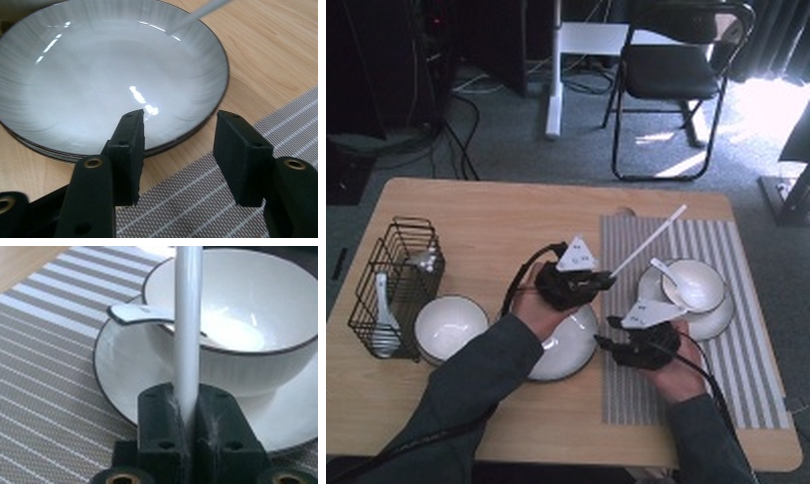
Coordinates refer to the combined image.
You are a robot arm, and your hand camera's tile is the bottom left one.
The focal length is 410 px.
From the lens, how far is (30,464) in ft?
0.81

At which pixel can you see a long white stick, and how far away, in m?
(188, 295), 0.092 m

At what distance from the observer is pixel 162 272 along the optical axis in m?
0.27

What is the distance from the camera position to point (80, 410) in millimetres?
279

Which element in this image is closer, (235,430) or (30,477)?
(235,430)

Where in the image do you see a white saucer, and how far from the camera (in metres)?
[309,414], 0.262 metres

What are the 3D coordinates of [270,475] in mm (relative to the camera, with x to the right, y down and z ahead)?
(20, 20, 72)

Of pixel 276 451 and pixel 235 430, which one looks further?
pixel 276 451

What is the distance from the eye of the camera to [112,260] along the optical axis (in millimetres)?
434

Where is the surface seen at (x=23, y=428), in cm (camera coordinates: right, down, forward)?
(-9.2, 4.3, 26.7)

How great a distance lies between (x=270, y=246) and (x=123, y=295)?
0.98 m

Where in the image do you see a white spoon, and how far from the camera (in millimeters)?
[160, 317], 222 millimeters

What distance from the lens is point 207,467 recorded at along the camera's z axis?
0.08m

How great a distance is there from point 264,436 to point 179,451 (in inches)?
7.43

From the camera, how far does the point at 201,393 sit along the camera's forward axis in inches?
3.94

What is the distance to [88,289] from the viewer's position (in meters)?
0.39

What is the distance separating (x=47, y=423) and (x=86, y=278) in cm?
18.5

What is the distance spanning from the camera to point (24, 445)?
25.6 centimetres

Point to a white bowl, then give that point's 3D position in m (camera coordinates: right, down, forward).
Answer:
(238,313), at (0.056, -0.035, 0.291)

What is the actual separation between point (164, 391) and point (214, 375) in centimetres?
12.9

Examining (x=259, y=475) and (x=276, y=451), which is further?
(x=276, y=451)
